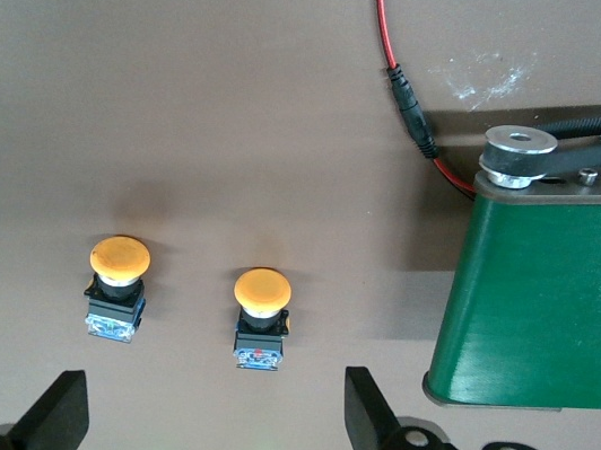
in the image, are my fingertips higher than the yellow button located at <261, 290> No.
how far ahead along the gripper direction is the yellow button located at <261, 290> 134 millimetres.
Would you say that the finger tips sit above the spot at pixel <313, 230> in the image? No.
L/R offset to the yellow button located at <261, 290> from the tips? Right by 20 millimetres.
